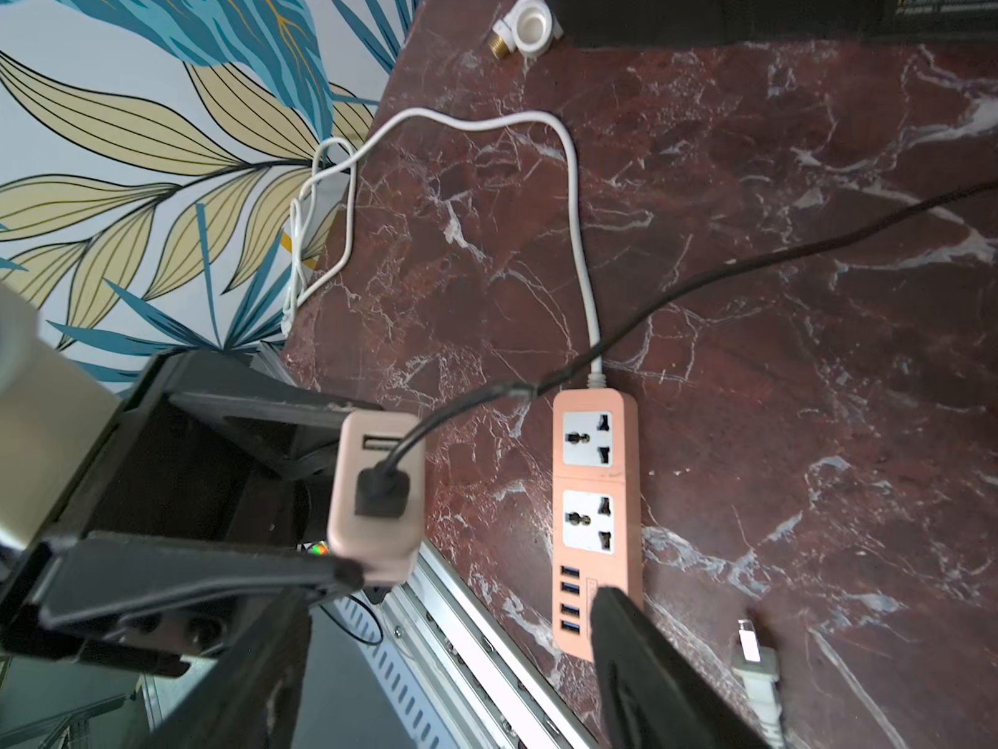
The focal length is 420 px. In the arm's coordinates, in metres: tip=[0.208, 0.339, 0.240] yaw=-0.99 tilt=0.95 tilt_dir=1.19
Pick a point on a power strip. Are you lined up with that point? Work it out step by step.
Power strip: at (595, 483)
Where the gripper would land if it went straight down: (673, 535)
Gap right in the picture: about -0.037 m
Gap up in the picture: about 0.030 m
Picture right, in the arm's axes = (cos(yaw), sin(yaw)) = (cos(-0.99), sin(-0.99)) = (0.549, -0.836)
Picture up, in the arm's axes = (-sin(yaw), cos(yaw)) = (0.836, 0.549)
Move = gap right * picture right + gap up * picture up = -0.037 * (0.549, -0.836) + 0.030 * (0.836, 0.549) = (0.005, 0.047) m
Goal = tip + move = (0.208, 0.339) + (0.005, 0.047) = (0.213, 0.386) m
Distance to move = sqrt(0.005^2 + 0.047^2) = 0.047 m
Lined up (within 0.02 m)? 0.047 >= 0.02, so no
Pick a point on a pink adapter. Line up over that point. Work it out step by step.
Pink adapter: at (377, 537)
Where the gripper would land if it went straight down: (673, 535)
Gap right in the picture: about -0.024 m
Gap up in the picture: about 0.013 m
Picture right, in the arm's axes = (cos(yaw), sin(yaw)) = (cos(-0.99), sin(-0.99)) = (0.549, -0.836)
Picture up, in the arm's axes = (-sin(yaw), cos(yaw)) = (0.836, 0.549)
Move = gap right * picture right + gap up * picture up = -0.024 * (0.549, -0.836) + 0.013 * (0.836, 0.549) = (-0.002, 0.027) m
Goal = tip + move = (0.208, 0.339) + (-0.002, 0.027) = (0.206, 0.366) m
Distance to move = sqrt((-0.002)^2 + 0.027^2) = 0.027 m
Lined up before moving (within 0.02 m)? 0.027 >= 0.02, so no
